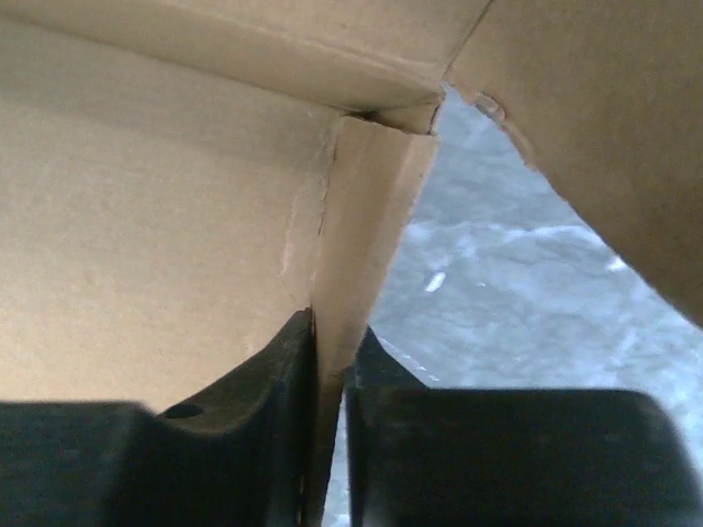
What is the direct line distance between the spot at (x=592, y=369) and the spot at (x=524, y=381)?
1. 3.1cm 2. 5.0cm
1
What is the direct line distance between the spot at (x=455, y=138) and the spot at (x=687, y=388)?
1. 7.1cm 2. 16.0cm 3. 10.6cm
2
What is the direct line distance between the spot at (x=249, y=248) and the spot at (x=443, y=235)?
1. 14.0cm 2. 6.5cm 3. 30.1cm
2
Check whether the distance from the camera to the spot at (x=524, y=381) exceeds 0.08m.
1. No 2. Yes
2
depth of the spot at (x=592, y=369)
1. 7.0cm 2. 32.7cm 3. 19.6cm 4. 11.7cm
3
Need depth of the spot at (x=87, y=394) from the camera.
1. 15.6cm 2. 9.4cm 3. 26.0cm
1
